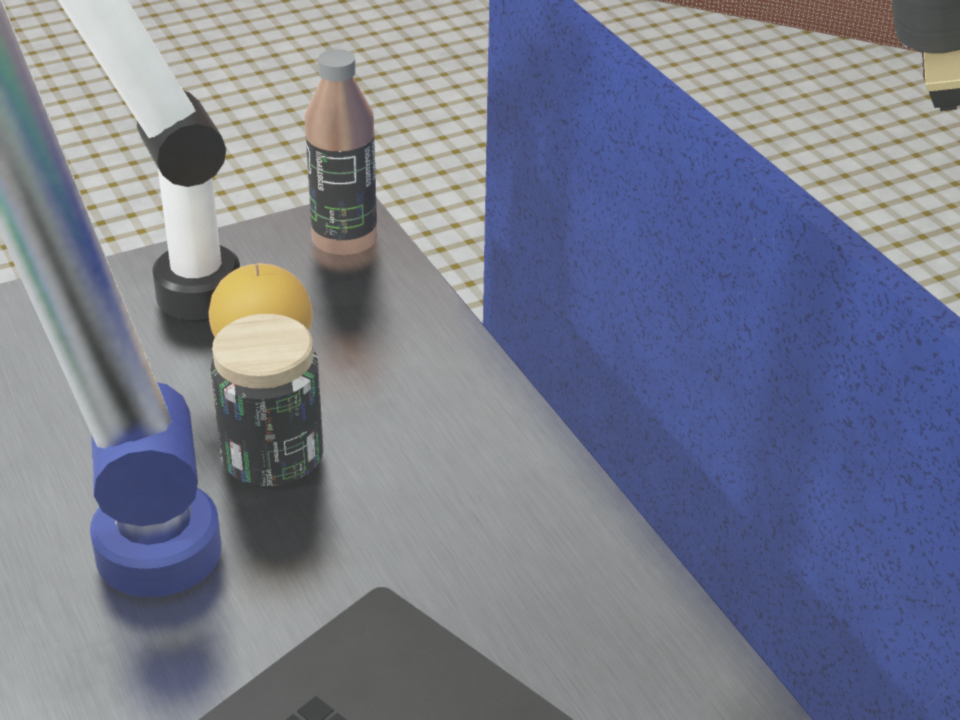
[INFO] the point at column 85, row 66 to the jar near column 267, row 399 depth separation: 2.2 meters
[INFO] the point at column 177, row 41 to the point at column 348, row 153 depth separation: 2.1 meters
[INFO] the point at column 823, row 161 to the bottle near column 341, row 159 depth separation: 1.7 meters
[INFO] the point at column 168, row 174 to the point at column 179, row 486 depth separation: 0.2 meters
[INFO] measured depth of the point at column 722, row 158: 1.1 meters
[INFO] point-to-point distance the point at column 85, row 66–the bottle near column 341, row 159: 2.1 meters
